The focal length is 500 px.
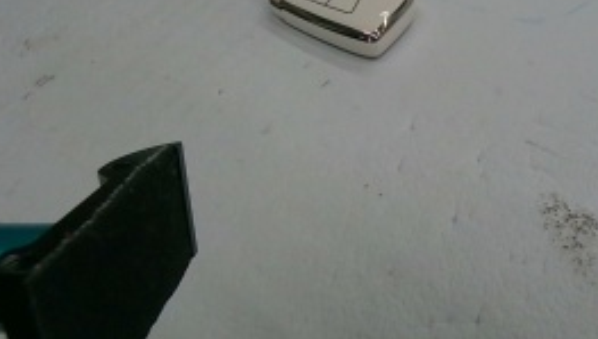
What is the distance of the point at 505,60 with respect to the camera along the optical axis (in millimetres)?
194

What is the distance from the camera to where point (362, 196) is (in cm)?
16.8

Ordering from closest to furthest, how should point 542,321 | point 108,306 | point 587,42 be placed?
1. point 108,306
2. point 542,321
3. point 587,42

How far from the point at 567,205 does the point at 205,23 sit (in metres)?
0.179

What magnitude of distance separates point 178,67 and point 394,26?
96mm

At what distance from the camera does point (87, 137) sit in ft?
0.683

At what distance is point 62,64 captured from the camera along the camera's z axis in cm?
23.9

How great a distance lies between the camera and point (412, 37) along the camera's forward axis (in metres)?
0.212

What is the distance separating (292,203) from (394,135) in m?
0.046

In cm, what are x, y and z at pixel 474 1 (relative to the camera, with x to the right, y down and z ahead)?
(8.3, -8.0, 22.0)

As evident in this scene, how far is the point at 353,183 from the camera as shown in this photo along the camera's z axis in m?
0.172

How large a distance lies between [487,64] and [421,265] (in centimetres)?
9.4

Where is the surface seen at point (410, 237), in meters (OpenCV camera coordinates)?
(0.036, 0.022, 0.156)

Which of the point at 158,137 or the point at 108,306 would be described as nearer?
the point at 108,306

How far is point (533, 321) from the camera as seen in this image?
0.436 feet

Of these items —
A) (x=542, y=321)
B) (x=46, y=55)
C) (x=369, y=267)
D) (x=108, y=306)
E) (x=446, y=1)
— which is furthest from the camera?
(x=46, y=55)

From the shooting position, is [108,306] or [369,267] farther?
[369,267]

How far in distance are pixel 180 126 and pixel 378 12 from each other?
9.3cm

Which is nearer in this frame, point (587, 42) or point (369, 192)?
point (369, 192)

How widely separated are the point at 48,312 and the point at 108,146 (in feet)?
0.492

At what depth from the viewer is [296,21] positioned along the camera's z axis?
0.726 ft

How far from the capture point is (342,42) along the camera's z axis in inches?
8.25

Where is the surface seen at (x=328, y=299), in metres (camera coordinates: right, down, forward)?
(0.009, 0.038, 0.150)
